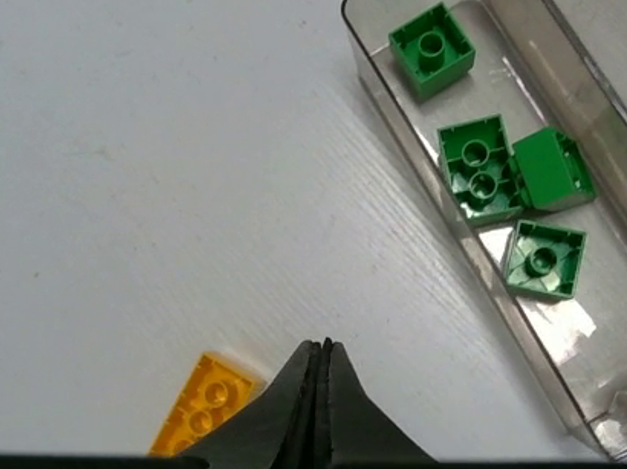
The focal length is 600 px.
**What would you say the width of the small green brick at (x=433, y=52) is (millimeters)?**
about 36 millimeters

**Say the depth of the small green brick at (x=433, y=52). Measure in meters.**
about 0.309 meters

